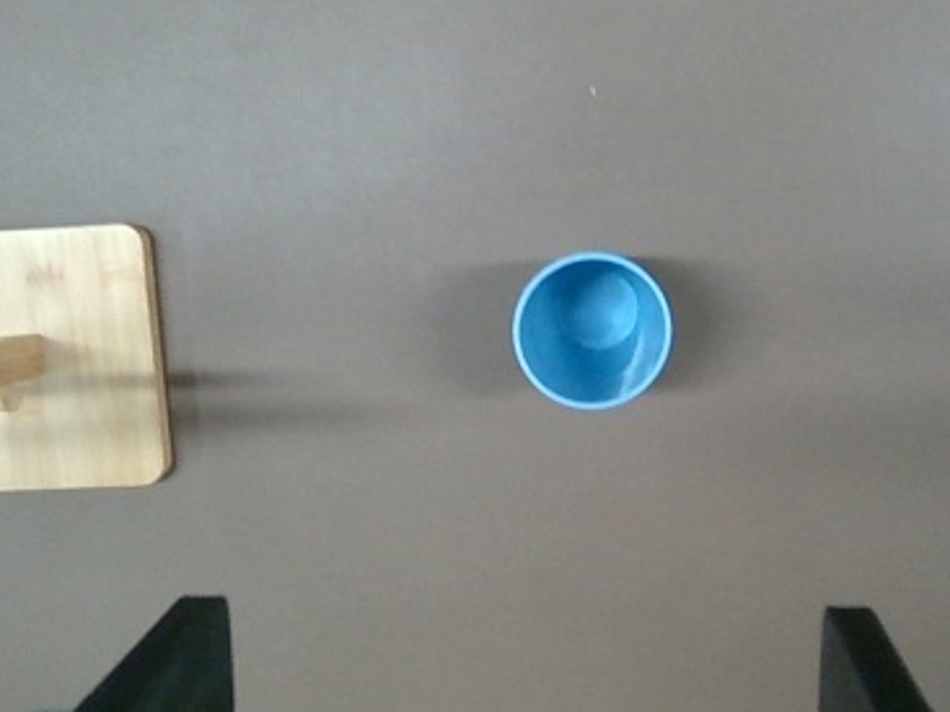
Query: Give the lateral move that would center the gripper on the cup at (594, 335).
Result: right: 12 mm
Query: How much approach distance remains between the fingertips and the cup at (594, 335)?
A) 106 mm
B) 437 mm
C) 52 mm
D) 215 mm
Result: B) 437 mm
